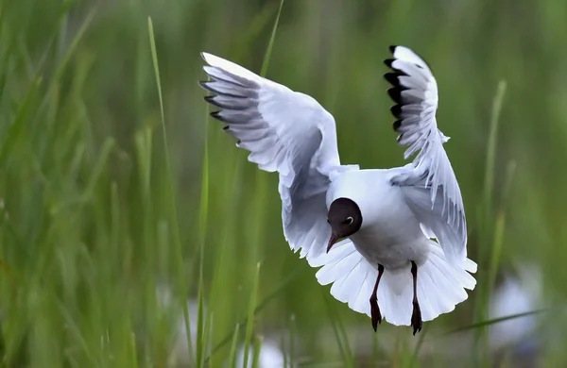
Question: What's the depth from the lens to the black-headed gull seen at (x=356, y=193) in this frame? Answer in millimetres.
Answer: 1898 millimetres.

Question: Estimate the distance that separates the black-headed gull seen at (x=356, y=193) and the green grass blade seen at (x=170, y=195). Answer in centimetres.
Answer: It's about 31 centimetres.

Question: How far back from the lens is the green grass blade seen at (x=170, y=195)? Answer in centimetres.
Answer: Depth: 208 centimetres.

